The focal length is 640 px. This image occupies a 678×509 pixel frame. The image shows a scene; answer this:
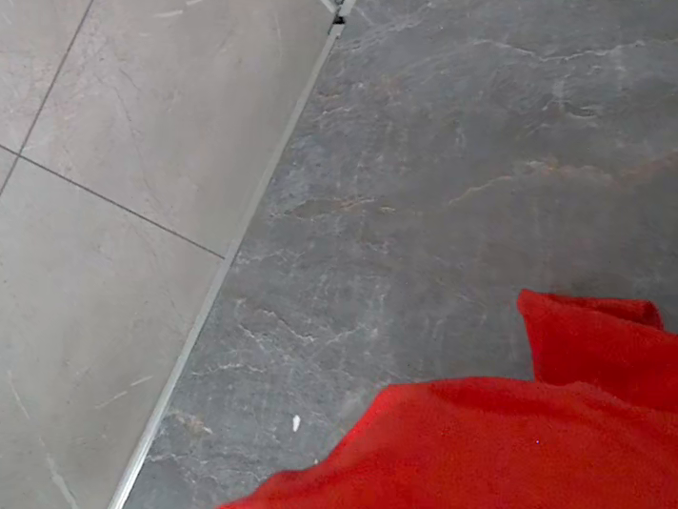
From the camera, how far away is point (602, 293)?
0.344m

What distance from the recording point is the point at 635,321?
30.1cm

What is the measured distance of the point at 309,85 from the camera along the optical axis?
610 mm

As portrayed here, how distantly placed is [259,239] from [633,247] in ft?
1.017

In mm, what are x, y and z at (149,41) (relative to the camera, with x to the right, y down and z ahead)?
(-167, -173, 552)

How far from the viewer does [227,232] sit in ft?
2.141

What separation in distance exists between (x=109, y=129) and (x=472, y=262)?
1.100ft

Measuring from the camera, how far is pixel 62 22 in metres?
0.504

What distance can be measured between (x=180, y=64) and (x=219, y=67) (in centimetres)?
4.0

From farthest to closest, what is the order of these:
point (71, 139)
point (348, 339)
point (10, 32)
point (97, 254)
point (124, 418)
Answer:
point (124, 418)
point (97, 254)
point (71, 139)
point (10, 32)
point (348, 339)

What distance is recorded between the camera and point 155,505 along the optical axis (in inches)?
20.62

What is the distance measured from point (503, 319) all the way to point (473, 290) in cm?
2.8

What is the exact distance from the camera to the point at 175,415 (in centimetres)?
54.9

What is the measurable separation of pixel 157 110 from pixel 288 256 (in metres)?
0.181

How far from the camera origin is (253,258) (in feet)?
1.803

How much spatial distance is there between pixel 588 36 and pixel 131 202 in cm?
39.5

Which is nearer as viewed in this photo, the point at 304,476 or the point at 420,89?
the point at 304,476

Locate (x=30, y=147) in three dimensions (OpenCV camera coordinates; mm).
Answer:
(-252, -81, 512)

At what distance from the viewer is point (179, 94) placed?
0.583 meters

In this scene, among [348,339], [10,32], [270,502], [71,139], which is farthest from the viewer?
[71,139]

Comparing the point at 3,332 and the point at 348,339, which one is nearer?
the point at 348,339

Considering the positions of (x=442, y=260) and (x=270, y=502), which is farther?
(x=442, y=260)

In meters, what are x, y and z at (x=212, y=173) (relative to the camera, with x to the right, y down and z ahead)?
(-0.127, -0.073, 0.625)
